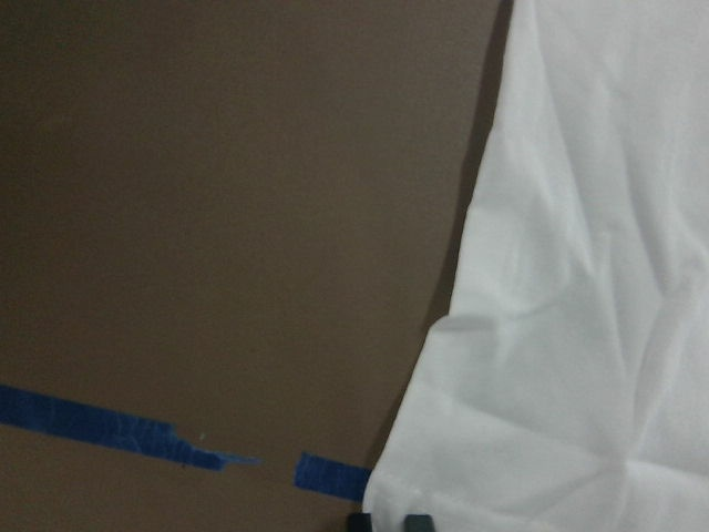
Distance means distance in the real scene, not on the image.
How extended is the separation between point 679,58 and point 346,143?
0.399 ft

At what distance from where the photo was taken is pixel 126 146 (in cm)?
14.5

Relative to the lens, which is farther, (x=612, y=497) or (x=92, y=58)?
(x=612, y=497)

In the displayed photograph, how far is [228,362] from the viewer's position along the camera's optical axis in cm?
14.9

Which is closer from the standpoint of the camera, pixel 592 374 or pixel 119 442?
pixel 119 442

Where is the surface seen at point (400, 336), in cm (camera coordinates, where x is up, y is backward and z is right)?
(-2.1, -15.8, 1.4)

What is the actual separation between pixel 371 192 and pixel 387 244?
0.017 metres

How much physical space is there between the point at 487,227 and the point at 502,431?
0.065 m

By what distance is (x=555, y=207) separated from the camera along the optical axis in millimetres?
167

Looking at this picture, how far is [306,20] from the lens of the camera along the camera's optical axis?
6.06 inches

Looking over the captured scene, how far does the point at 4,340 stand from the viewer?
0.138 m

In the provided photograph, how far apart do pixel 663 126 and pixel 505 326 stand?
0.088 metres

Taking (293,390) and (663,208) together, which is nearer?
(293,390)

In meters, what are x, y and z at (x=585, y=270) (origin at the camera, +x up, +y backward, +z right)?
(-0.001, -0.169, 0.076)

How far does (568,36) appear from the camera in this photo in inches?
6.67

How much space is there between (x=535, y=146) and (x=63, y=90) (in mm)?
141

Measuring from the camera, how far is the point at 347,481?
155 mm

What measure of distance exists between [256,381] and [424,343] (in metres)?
0.052

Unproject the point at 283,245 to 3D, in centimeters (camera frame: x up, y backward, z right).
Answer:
(0.7, -15.2, -2.1)

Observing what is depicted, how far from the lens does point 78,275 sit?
0.466 feet

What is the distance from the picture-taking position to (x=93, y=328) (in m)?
0.143
